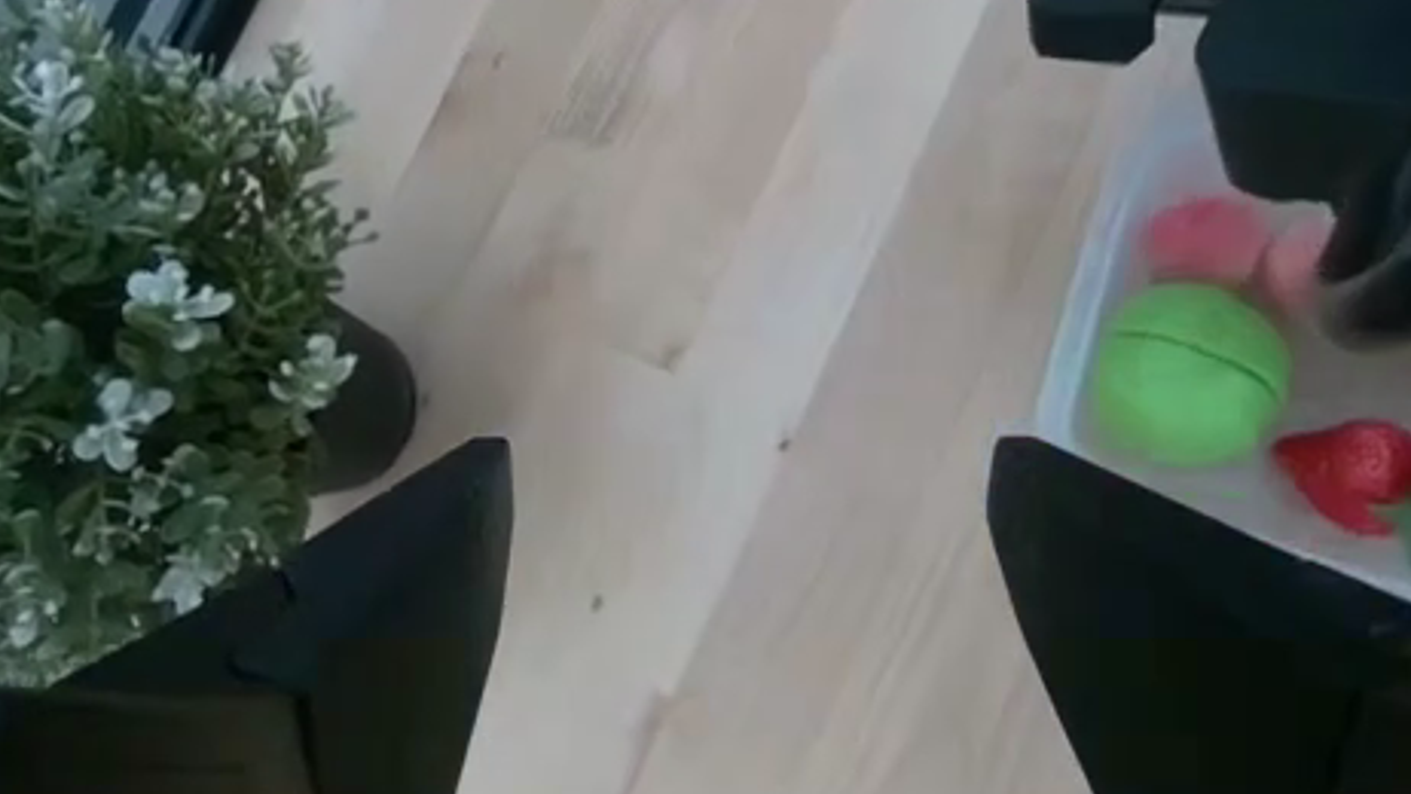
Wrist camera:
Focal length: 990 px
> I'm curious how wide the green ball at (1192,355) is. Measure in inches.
around 2.0 in
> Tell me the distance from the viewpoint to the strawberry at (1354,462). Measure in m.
around 0.259 m
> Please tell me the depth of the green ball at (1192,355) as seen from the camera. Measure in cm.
around 26.5 cm
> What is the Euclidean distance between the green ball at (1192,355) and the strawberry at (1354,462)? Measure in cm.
around 4.9 cm
